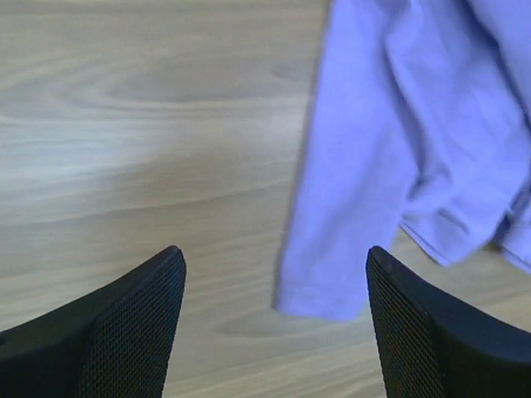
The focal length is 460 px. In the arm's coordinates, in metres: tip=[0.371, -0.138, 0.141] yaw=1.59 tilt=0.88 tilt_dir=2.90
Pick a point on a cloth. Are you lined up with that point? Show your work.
Cloth: at (493, 61)
Going straight down, the gripper lands at: (216, 224)
Error right in the picture: about 0.172 m
Error up in the picture: about 0.102 m
Picture right, in the arm's axes = (cos(yaw), sin(yaw)) = (cos(1.59), sin(1.59)) = (-0.019, 1.000)
Picture up, in the arm's axes = (-sin(yaw), cos(yaw)) = (-1.000, -0.019)
Move = error right * picture right + error up * picture up = 0.172 * (-0.019, 1.000) + 0.102 * (-1.000, -0.019) = (-0.105, 0.170) m
New position = tip + move = (0.371, -0.138) + (-0.105, 0.170) = (0.266, 0.032) m
Length of the move = sqrt((-0.105)^2 + 0.170^2) = 0.200 m
Lined up (within 0.02 m)? 0.200 >= 0.02, so no
